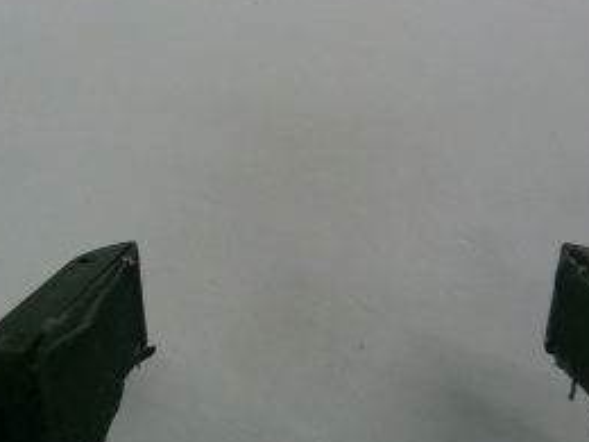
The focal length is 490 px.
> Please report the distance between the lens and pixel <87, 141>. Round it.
16 centimetres
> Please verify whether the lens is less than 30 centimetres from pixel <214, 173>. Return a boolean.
true
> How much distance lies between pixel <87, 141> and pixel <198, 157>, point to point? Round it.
4 centimetres
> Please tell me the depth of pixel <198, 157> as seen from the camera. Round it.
16 centimetres
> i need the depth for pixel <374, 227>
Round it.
14 centimetres
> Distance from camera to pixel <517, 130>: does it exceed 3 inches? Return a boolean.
true
